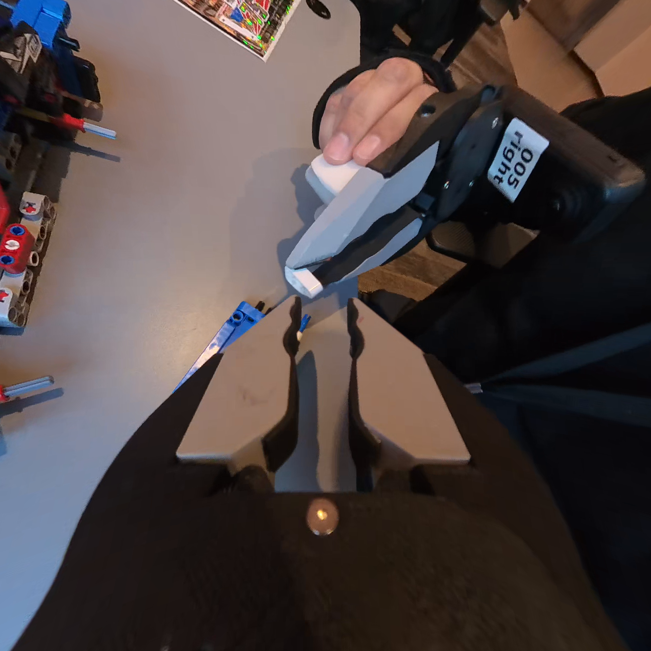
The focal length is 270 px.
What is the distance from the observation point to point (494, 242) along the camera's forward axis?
39.1 centimetres

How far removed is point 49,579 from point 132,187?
212mm

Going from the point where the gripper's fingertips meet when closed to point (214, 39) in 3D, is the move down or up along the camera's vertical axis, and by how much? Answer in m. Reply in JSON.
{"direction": "up", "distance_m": 0.252}

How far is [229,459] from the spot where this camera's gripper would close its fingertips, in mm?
103

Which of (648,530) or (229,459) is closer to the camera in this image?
(229,459)

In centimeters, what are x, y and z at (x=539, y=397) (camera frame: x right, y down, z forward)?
(15.3, 5.1, 19.5)

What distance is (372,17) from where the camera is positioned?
75.7 centimetres

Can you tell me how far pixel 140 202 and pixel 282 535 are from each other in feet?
0.70

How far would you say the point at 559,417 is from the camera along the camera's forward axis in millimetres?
188

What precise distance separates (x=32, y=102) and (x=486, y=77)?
3584 mm

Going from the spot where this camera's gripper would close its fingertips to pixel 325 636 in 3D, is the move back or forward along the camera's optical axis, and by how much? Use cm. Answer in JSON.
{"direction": "back", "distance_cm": 11.5}

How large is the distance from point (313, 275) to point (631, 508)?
22.1 centimetres

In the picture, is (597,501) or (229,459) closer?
(229,459)

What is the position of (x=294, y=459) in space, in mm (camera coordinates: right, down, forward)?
(-20, 86, 176)

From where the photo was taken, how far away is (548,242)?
0.796 ft

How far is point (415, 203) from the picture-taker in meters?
0.19

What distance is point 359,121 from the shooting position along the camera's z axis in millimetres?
147

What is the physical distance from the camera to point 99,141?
0.597ft

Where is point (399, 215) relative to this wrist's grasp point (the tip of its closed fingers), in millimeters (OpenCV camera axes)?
(48, -56, 25)

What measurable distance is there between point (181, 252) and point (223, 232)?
3.4cm

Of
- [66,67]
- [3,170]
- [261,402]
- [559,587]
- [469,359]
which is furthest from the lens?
[469,359]

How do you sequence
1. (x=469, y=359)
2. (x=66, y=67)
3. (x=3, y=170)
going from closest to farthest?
1. (x=3, y=170)
2. (x=66, y=67)
3. (x=469, y=359)

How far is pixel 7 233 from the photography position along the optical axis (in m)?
0.13

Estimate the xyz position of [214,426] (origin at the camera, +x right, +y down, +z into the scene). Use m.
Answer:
(-0.029, 0.026, 0.070)

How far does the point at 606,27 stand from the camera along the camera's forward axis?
10.723 ft

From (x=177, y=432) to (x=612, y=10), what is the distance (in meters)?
5.95

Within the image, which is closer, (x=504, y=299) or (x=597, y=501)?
(x=597, y=501)
